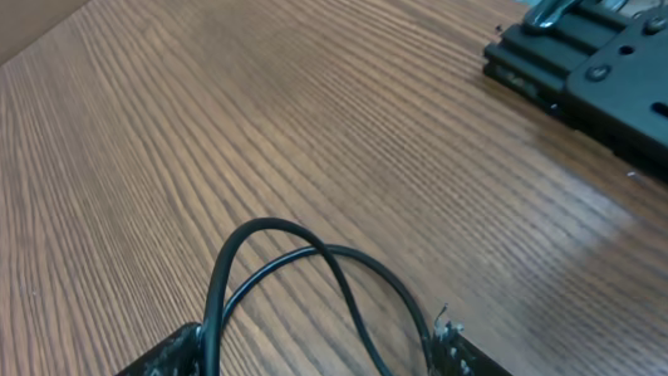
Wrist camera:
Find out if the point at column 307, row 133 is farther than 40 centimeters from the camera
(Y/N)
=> N
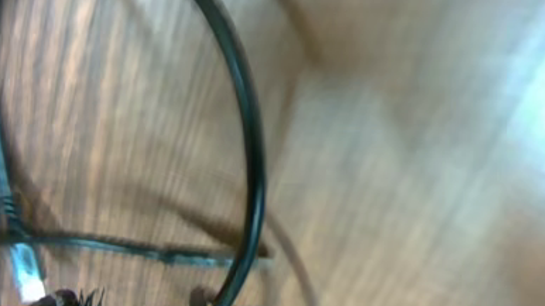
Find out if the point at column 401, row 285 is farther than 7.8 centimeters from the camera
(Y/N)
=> Y
